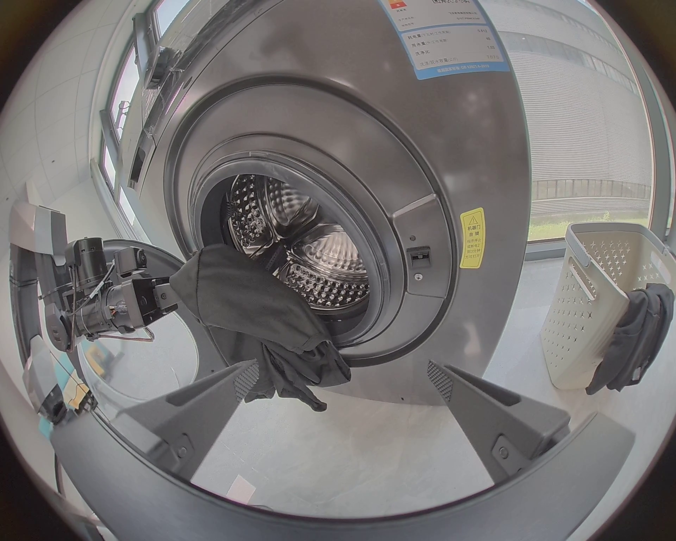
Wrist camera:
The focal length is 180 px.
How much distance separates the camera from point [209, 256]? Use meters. It's about 0.194 m away.
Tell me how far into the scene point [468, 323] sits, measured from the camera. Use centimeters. It's roughly 18.0 cm from the lens.
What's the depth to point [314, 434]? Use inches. It's about 16.6 in away.
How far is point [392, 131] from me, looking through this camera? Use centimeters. Maybe 10.5 cm.
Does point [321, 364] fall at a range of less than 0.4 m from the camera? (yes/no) yes
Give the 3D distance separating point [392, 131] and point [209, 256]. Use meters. I get 0.227 m.
